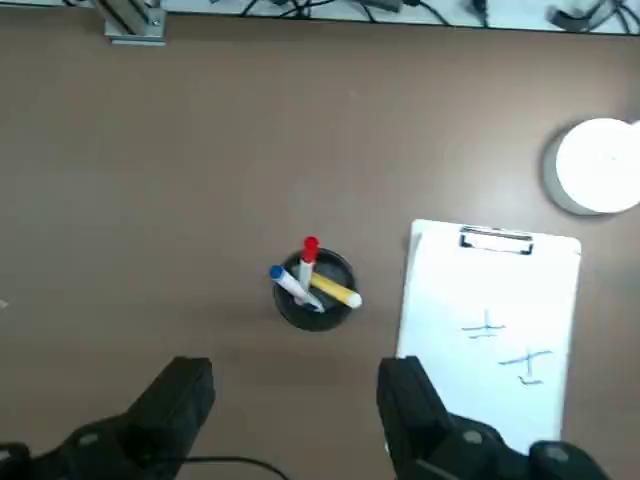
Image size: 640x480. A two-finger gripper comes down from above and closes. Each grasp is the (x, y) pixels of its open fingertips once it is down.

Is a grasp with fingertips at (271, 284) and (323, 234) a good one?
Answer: Yes

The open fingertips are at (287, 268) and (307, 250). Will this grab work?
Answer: No

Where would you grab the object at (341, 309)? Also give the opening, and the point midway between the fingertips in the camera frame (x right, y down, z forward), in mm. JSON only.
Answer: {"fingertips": [[285, 259], [289, 335]], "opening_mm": 82, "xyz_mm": [-38, 57, 415]}

